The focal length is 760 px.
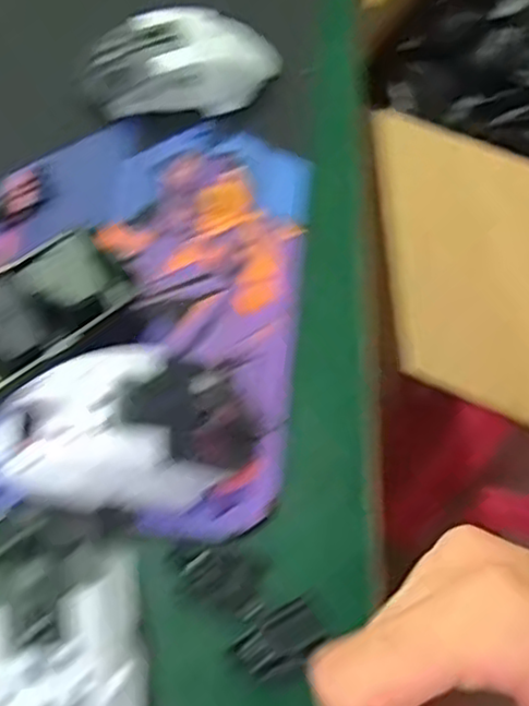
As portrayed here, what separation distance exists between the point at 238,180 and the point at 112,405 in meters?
0.17

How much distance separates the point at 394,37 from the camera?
0.66 metres

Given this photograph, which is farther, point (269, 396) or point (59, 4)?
point (59, 4)

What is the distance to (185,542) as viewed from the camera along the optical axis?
1.100 feet

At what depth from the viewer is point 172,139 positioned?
0.46 metres

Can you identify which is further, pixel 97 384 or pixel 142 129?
pixel 142 129

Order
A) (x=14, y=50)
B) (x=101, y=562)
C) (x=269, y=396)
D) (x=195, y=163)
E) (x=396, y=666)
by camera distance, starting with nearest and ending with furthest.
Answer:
(x=396, y=666) < (x=101, y=562) < (x=269, y=396) < (x=195, y=163) < (x=14, y=50)

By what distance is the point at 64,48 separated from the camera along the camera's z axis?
23.62 inches

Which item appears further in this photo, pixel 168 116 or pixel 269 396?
pixel 168 116

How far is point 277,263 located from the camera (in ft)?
1.36

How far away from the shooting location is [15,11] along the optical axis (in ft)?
1.90

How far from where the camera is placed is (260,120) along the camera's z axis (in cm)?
47.1

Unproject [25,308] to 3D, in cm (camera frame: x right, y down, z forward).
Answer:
(-11.5, -2.2, 36.7)

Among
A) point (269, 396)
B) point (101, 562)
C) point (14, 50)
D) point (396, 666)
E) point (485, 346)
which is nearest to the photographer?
point (396, 666)

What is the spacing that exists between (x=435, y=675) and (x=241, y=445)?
0.18 meters

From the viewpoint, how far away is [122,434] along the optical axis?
326 millimetres

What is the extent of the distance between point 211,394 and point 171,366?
2.4 centimetres

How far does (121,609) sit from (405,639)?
0.15m

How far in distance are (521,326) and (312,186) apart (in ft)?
0.60

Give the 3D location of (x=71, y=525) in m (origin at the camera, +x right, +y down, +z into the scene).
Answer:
(-0.083, 0.074, 0.328)

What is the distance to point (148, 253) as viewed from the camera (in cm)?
41.0

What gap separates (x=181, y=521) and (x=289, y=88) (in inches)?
11.18

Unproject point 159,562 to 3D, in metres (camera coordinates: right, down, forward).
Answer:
(-0.045, 0.091, 0.331)
